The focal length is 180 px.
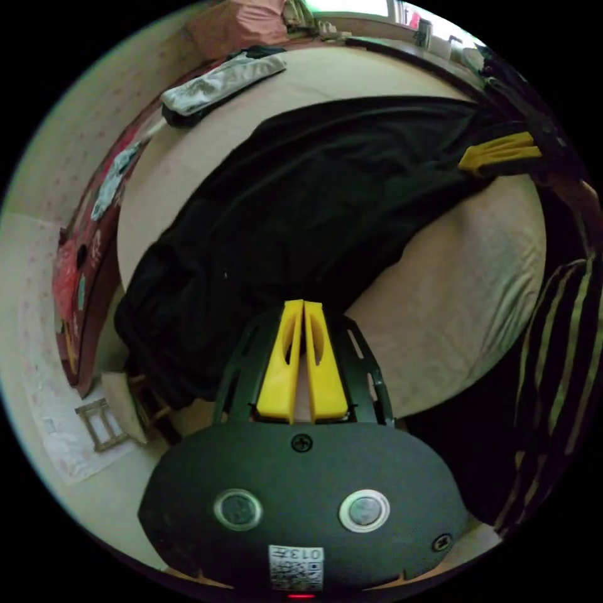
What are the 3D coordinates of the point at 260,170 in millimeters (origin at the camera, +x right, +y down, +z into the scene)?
(-67, -206, 215)

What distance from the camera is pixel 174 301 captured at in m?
0.228

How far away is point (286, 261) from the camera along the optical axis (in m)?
0.213

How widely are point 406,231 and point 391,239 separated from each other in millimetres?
26

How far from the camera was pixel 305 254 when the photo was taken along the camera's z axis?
20.9cm

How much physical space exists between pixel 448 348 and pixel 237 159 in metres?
0.428

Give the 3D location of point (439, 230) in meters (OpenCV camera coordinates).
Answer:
(0.190, -0.108, 0.192)

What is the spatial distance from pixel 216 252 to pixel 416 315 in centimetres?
28.2

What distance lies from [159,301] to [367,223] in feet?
1.075

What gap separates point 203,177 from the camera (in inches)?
9.77

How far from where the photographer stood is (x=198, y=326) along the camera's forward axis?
23.1cm

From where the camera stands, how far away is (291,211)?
207 millimetres

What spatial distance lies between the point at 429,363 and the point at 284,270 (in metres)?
0.228

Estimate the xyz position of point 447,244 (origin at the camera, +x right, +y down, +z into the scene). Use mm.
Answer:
(201, -87, 190)

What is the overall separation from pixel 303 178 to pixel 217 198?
5.23 inches

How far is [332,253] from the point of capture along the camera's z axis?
8.05 inches

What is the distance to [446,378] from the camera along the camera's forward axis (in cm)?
18.8

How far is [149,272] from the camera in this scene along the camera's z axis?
0.709 feet
